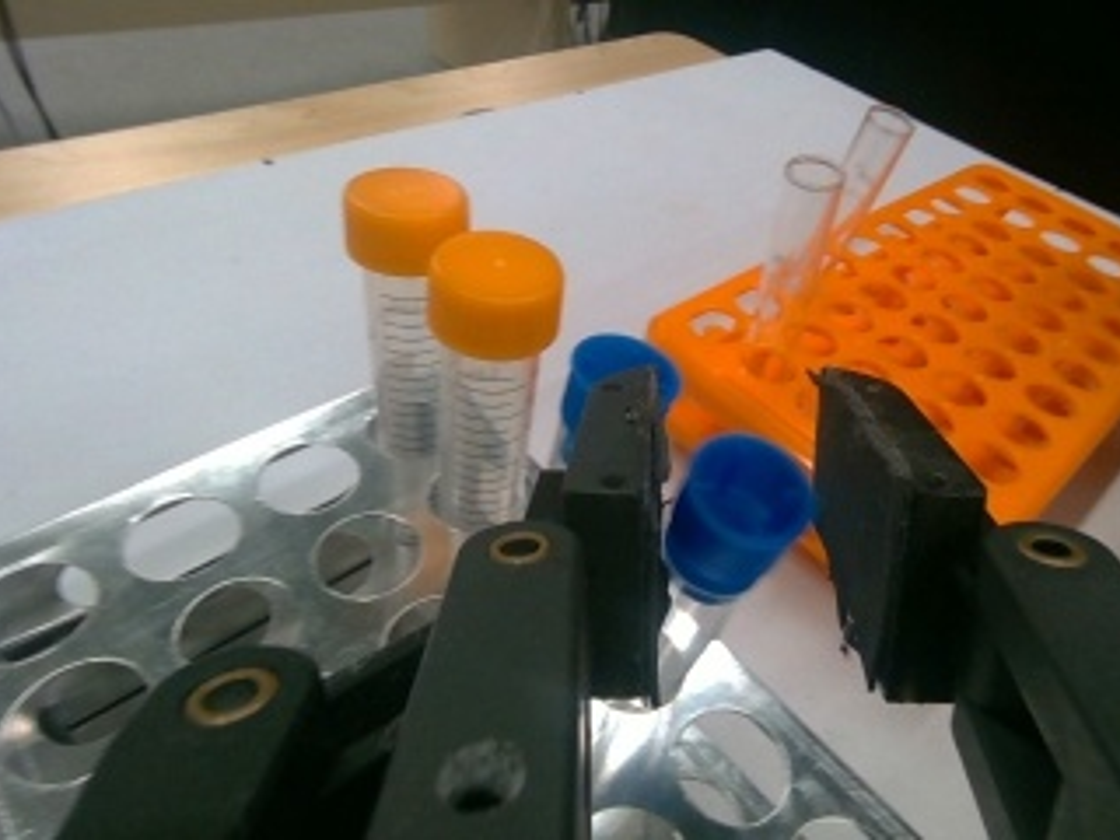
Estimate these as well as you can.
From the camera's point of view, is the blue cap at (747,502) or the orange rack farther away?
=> the orange rack
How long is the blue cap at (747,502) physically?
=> 18 mm
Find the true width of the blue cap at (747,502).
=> 12 mm
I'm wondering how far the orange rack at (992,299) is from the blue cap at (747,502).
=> 239 mm
